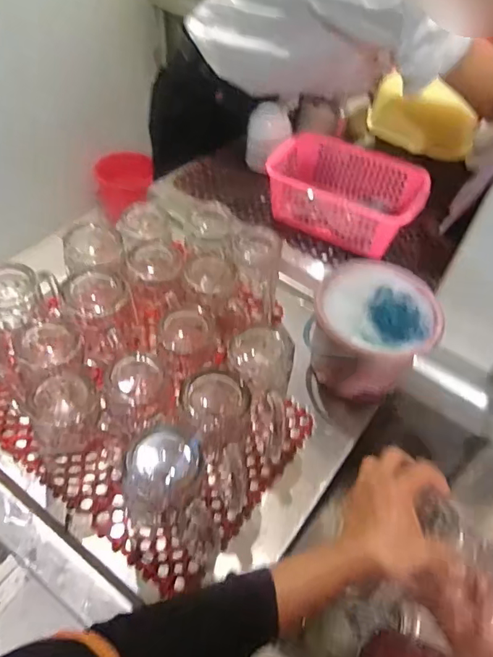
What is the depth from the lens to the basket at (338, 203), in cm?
95.9
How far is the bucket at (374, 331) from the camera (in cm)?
70.6
